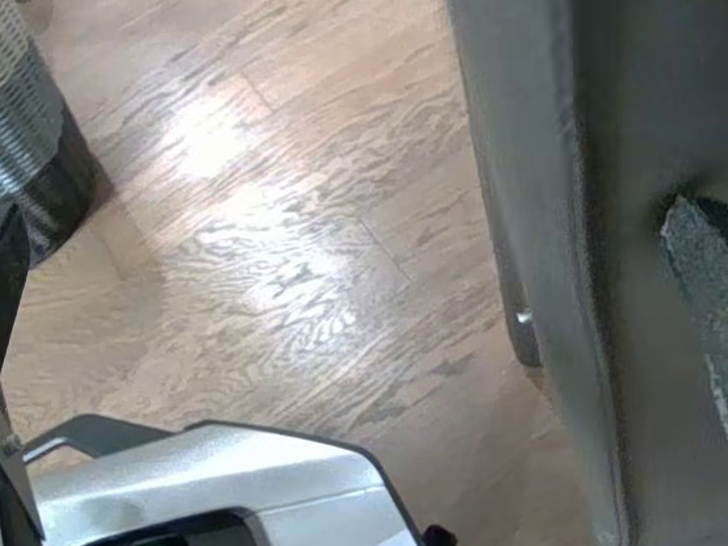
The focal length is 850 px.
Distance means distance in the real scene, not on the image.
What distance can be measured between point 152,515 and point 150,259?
0.56m

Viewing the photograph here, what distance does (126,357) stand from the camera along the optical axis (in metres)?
1.01

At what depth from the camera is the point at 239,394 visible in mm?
943

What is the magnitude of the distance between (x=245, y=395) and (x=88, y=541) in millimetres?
359

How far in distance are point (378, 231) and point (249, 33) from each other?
1.558ft

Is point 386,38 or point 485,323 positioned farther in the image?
point 386,38

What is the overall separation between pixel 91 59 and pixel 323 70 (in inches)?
17.37

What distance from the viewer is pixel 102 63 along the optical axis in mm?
1371

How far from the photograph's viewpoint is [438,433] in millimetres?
856

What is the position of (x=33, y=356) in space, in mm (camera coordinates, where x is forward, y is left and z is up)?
(1055, 426, -108)

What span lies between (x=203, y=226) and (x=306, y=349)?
0.834 feet

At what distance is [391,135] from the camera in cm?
110.6

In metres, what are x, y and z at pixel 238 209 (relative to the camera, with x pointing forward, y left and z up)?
(1.103, 0.168, 0.083)

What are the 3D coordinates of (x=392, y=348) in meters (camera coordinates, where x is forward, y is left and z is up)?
(0.925, -0.028, -0.082)

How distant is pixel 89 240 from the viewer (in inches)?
44.94

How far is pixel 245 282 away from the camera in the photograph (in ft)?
3.38

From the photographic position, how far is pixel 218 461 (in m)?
0.59

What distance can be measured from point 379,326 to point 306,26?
22.00 inches

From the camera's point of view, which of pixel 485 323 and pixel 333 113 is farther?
pixel 333 113

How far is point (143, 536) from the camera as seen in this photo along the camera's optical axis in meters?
0.58
